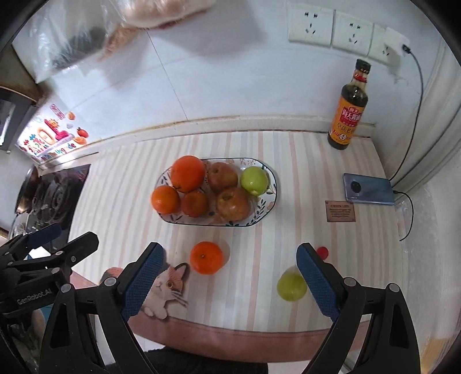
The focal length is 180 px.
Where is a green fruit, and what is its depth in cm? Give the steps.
Pixel: (253, 179)
Endpoints: (243, 170), (265, 190)
Apparent size = √((265 - 243)² + (190 - 170)²) = 30 px
Physical size ≈ 5.8 cm
Distance from the camera = focal length × physical size / apparent size = 180 × 5.8 / 30 = 34.8 cm
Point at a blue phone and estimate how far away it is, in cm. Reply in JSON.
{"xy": [362, 188], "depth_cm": 33.3}
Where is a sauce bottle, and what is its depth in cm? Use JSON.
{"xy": [354, 99], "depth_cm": 25.5}
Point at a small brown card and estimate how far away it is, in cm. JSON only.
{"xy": [338, 211], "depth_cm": 33.4}
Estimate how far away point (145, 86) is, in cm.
34.3
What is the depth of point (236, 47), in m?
0.256
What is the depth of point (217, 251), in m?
0.308
